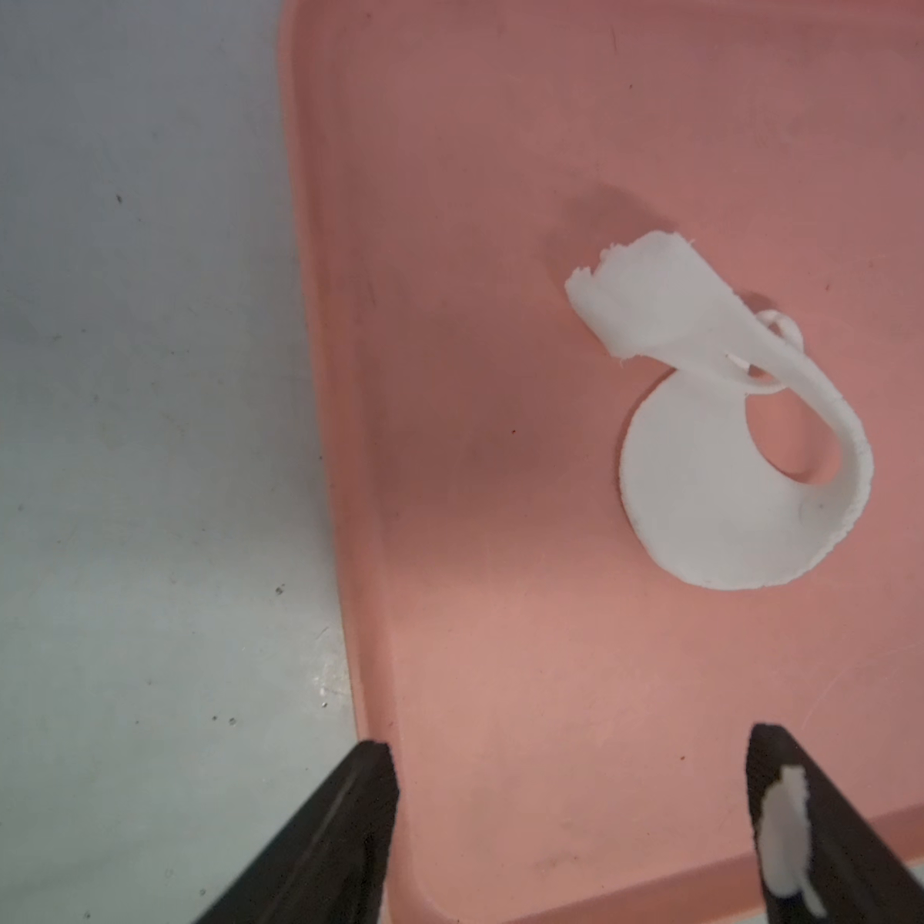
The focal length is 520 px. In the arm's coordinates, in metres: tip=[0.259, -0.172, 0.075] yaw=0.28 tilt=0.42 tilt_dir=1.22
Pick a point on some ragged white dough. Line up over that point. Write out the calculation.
Ragged white dough: at (703, 487)
Where the gripper would land: (487, 619)
Error right in the picture ≈ 0.066 m
Error up in the picture ≈ 0.034 m
Picture right, in the arm's axes = (cos(yaw), sin(yaw)) = (cos(0.28), sin(0.28)) = (0.961, 0.276)
Picture up, in the arm's axes = (-sin(yaw), cos(yaw)) = (-0.276, 0.961)
Move = error right · picture right + error up · picture up = 0.066 · (0.961, 0.276) + 0.034 · (-0.276, 0.961) = (0.054, 0.051) m
Target = tip + move = (0.259, -0.172) + (0.054, 0.051) = (0.313, -0.121) m
Length of the move = √(0.054² + 0.051²) = 0.074 m
Already lined up (within 0.02 m)? 0.074 ≥ 0.02, so no
